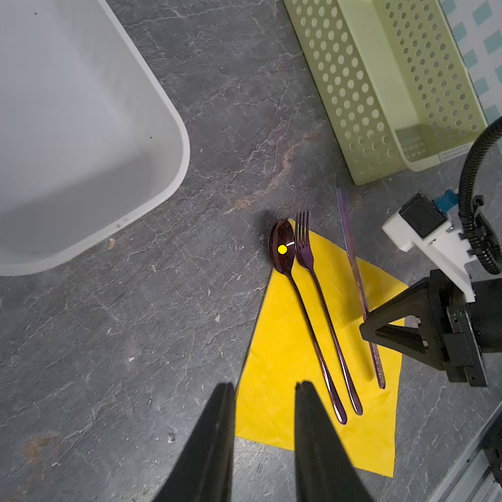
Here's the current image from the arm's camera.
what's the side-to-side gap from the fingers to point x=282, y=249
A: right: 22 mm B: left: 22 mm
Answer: A
